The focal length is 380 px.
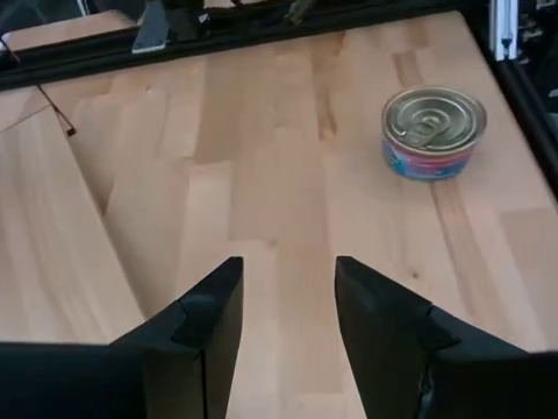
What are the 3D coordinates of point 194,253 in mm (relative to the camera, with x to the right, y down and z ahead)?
(-79, 40, 345)

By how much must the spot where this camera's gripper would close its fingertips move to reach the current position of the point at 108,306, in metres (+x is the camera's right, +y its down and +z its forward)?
(-0.133, 0.054, 0.169)

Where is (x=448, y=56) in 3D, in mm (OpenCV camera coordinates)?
(191, -174, 442)

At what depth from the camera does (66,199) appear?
13.69 inches

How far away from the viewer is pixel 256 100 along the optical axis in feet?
1.478

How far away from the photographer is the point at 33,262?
312mm

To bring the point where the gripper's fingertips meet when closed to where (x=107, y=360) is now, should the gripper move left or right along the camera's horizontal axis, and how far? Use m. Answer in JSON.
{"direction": "left", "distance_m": 0.018}

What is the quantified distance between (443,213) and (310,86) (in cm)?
21.5

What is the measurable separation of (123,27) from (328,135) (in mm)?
418

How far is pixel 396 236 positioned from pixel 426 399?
273 mm

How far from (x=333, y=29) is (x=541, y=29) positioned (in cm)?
26.0

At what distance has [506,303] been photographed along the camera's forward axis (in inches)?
11.20

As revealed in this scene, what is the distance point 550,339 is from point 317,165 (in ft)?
0.748

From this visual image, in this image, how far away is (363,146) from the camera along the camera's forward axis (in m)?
0.387

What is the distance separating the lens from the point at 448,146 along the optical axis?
32.2cm

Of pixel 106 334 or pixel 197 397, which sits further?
pixel 106 334

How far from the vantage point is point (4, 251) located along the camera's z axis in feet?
1.063

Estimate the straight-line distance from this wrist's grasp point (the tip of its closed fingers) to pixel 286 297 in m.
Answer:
0.207

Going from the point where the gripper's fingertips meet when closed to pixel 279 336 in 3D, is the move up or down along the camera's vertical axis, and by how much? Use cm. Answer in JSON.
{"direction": "down", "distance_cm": 7.9}

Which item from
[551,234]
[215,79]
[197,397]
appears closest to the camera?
[197,397]

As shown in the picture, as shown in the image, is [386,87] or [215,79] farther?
[215,79]

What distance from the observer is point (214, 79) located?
0.486 metres

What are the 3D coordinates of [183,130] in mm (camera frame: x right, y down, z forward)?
(-115, -93, 442)

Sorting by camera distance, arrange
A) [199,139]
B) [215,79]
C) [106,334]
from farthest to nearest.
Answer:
[215,79]
[199,139]
[106,334]

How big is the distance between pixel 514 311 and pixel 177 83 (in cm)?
44.4

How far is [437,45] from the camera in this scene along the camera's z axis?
1.489 ft

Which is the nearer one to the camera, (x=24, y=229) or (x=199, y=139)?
(x=24, y=229)
